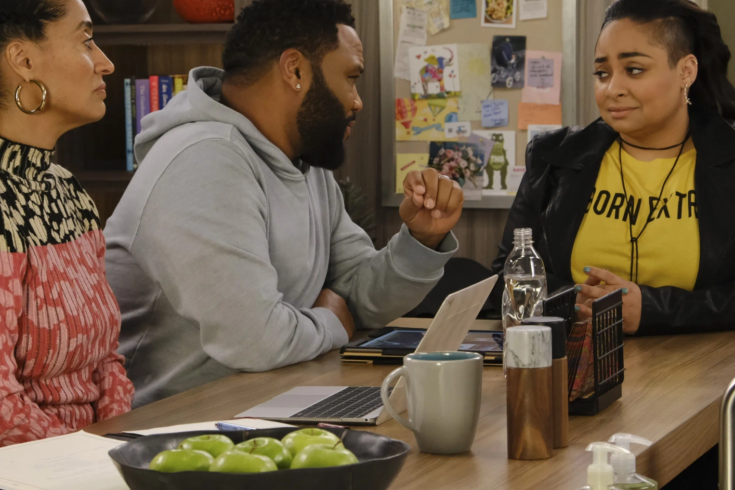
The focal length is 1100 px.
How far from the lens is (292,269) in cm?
219

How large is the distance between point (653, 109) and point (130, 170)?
2.13 m

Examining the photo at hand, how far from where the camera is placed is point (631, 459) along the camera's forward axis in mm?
1094

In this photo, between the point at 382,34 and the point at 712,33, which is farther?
the point at 382,34

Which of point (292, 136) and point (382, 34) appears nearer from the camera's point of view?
point (292, 136)

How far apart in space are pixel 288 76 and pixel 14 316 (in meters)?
0.88

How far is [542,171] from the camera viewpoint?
103 inches

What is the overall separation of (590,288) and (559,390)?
852mm

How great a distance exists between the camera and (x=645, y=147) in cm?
255

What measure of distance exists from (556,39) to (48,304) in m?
2.59

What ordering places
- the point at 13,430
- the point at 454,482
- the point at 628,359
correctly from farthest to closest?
the point at 628,359, the point at 13,430, the point at 454,482

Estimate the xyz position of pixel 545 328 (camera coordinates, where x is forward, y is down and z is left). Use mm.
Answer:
(1254, 94, -201)

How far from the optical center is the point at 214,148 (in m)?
2.01

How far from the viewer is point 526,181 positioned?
263 cm

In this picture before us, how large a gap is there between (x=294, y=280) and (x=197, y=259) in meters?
0.37

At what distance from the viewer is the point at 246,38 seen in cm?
231

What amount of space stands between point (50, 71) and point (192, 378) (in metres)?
0.59

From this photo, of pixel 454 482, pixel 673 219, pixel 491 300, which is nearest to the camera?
pixel 454 482

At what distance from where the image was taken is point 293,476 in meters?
1.00

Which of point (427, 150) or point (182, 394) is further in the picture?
point (427, 150)

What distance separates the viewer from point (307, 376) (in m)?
1.84

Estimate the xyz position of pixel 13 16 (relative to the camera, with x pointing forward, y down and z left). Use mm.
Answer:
(1781, -374, 578)

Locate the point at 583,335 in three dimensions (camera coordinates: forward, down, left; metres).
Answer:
(1.51, 0.12, -0.29)
